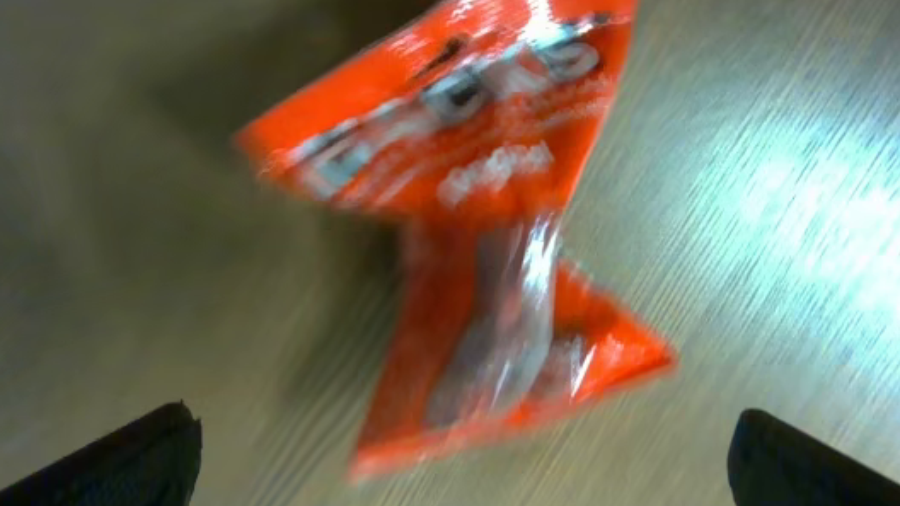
> How much lateral travel brings the tool tip in line with the orange pack? Reply in plain English.
The off-center distance of the orange pack from the gripper centerline is 0.8 centimetres left.
> wrist cam: the orange pack above or below the jaws' center line, how far
Reply in plain English.
Aligning the fingers with the orange pack, as seen in the wrist camera, takes a vertical move of 3.1 centimetres up.
